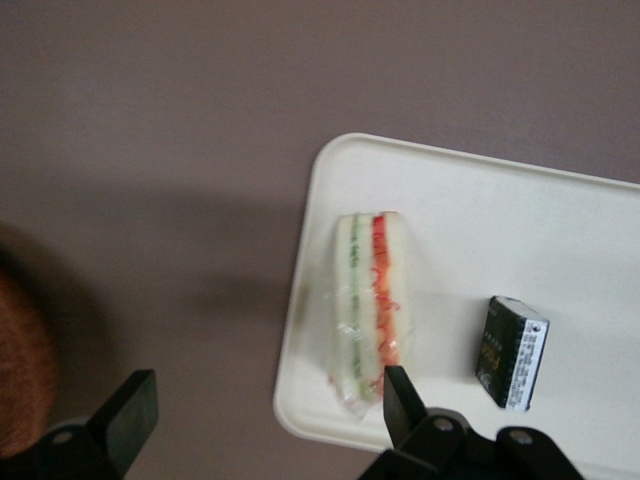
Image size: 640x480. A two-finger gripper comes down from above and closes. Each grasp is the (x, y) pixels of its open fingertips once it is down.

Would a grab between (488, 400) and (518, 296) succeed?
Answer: Yes

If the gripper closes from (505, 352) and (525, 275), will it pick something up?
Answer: No

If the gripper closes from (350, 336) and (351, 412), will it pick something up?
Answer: No

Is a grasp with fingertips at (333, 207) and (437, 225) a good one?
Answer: No

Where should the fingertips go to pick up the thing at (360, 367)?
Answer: [[317, 339], [426, 343]]

